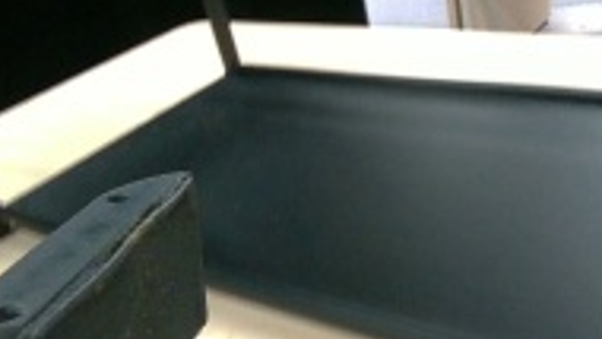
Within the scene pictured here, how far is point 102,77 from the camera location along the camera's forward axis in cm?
57.6

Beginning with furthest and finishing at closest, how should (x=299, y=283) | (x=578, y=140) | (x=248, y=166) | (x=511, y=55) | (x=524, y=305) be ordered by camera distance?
(x=511, y=55)
(x=248, y=166)
(x=578, y=140)
(x=299, y=283)
(x=524, y=305)

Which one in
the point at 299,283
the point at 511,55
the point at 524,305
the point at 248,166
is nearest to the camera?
the point at 524,305

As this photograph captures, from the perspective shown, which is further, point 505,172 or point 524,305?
point 505,172

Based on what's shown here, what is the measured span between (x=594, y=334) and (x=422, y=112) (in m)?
0.188

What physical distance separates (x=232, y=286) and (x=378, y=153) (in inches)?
4.29

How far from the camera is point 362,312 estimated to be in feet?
0.810

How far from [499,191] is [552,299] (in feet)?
0.240

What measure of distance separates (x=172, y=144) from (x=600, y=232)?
0.252m

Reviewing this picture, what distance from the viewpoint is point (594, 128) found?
324 millimetres

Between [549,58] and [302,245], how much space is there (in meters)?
0.229

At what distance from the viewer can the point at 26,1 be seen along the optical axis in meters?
1.229

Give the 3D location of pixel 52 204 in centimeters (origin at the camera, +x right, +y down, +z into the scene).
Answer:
(-12.7, 1.8, 38.7)

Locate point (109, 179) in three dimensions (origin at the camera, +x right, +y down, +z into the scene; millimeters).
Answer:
(-101, 5, 397)

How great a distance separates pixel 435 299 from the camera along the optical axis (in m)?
0.250

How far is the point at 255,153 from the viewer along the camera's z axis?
385mm

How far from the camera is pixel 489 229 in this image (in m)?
0.277

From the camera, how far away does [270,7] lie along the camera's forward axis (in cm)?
148.9

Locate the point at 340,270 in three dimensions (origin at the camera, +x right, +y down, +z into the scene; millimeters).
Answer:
(17, 41, 278)

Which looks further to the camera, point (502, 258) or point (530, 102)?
point (530, 102)

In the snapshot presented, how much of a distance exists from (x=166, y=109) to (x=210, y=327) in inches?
8.32

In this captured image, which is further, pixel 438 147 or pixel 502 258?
pixel 438 147

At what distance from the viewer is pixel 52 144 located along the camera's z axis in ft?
1.546
